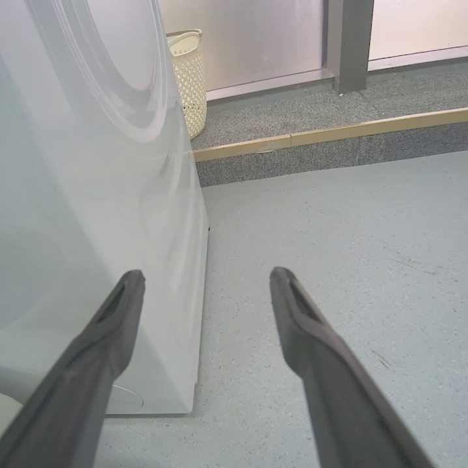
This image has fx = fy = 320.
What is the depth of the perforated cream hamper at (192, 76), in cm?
83.3
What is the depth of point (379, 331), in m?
0.52
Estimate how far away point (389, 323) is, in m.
0.52
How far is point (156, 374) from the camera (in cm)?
37.0
